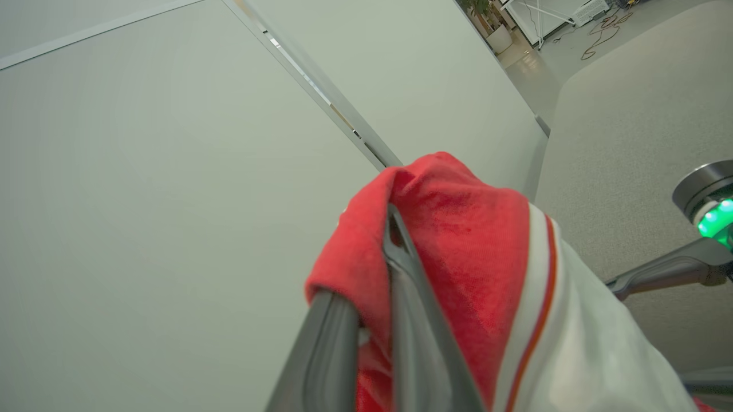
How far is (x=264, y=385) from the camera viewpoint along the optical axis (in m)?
0.46

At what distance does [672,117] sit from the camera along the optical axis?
55.7cm

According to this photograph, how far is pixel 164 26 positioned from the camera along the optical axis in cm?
49.9

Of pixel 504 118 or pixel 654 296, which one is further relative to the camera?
pixel 504 118

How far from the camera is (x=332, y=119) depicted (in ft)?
2.12

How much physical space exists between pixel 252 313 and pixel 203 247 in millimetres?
140

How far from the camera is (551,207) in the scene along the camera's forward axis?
0.66 m

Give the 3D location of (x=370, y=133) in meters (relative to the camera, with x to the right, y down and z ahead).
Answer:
(0.007, -0.149, 0.685)

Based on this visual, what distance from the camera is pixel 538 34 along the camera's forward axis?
2.89 m

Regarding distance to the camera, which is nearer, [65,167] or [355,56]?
[65,167]

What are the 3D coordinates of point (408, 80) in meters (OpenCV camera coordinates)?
(0.118, -0.330, 0.808)

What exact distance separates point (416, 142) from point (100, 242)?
26.83 inches

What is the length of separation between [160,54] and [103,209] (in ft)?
0.95

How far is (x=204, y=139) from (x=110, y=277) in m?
0.26

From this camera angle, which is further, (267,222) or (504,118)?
(504,118)

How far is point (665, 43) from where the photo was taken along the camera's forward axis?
2.538 ft

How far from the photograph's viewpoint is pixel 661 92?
633mm

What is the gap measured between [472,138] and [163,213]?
85.7 cm

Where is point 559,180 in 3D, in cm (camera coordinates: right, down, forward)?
(49.0, -3.3, 70.6)

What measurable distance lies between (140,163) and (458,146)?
789mm

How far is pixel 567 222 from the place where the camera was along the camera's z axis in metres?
0.58

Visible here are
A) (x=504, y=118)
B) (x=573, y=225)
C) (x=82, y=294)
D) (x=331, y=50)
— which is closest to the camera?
(x=82, y=294)

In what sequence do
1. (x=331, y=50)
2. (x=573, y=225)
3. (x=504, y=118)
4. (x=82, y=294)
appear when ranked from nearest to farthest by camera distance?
(x=82, y=294) → (x=573, y=225) → (x=331, y=50) → (x=504, y=118)
